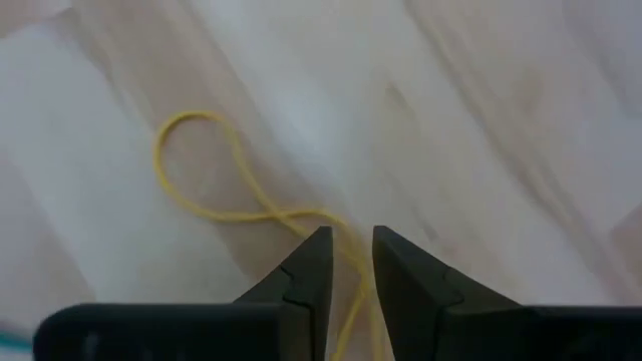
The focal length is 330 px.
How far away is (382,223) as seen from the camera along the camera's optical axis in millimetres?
129

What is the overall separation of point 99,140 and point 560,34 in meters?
0.20

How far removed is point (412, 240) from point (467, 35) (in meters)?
0.10

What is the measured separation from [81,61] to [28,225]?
61mm

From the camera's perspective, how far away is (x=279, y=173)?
0.12 m

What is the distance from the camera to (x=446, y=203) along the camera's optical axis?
0.13 meters

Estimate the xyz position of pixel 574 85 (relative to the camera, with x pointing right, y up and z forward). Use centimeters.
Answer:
(11.8, 4.6, 15.1)

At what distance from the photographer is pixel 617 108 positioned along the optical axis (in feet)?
0.50

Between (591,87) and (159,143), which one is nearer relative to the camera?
(159,143)

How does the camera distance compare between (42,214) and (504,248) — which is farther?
(504,248)

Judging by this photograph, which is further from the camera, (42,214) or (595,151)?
(595,151)

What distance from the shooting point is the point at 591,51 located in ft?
0.51

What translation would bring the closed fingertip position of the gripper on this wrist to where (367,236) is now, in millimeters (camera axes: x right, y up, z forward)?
(7, -2, 18)

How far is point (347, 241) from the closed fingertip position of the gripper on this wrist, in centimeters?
1.7

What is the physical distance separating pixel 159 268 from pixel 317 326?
0.07 meters

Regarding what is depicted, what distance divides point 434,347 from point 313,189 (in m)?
0.07

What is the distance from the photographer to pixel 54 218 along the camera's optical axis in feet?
0.36

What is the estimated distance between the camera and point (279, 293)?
6.2 centimetres

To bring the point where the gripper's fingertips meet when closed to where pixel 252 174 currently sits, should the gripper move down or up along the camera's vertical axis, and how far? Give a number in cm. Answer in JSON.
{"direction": "up", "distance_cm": 2.2}

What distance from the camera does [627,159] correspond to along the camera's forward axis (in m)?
0.15

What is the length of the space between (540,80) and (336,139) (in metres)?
0.10

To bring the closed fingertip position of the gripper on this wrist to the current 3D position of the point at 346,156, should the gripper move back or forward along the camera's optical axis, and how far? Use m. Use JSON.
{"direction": "forward", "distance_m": 0.021}

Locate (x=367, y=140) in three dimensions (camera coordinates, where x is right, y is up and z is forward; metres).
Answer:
(0.018, 0.017, 0.132)

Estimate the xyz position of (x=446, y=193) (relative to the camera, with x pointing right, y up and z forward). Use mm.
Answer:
(51, -4, 135)

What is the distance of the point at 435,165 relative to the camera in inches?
5.33
